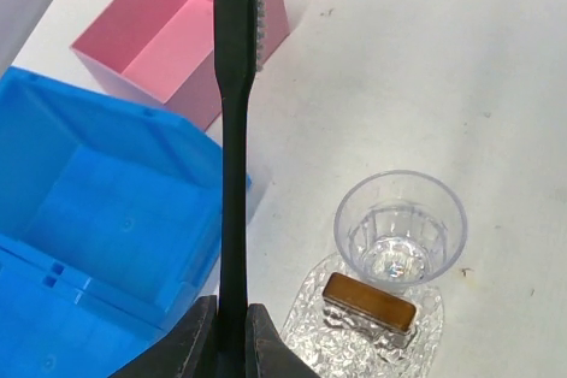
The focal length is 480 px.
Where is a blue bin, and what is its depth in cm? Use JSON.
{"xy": [96, 187], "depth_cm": 49.8}
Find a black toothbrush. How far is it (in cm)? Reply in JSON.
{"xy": [235, 3], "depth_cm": 10.5}
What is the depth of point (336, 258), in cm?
40.7
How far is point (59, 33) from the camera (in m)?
0.606
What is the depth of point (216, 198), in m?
0.454
